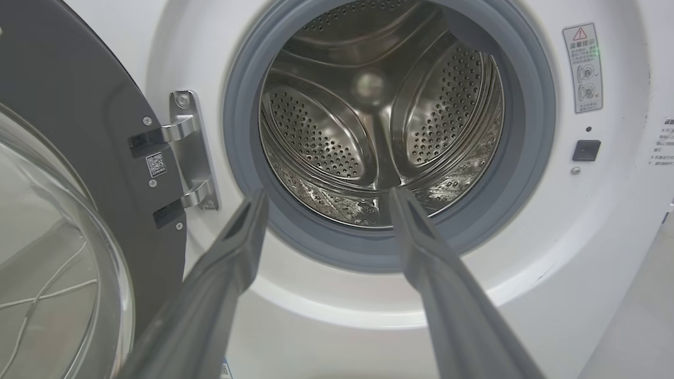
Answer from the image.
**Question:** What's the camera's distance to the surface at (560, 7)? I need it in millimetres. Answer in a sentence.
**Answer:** The surface at (560, 7) appears at a camera distance of 256 mm.

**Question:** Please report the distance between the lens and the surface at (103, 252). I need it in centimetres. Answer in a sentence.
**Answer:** In this image, the depth of the surface at (103, 252) is roughly 19.7 cm.

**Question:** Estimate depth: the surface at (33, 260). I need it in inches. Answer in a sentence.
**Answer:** Along the camera's viewing axis, the surface at (33, 260) is 8.6 in out.

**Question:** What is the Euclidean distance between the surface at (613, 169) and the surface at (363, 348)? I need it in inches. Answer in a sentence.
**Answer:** The actual distance between the surface at (613, 169) and the surface at (363, 348) is close to 15.1 in.

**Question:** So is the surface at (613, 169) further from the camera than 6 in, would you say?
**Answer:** Yes.

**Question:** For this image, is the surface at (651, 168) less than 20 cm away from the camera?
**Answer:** No.

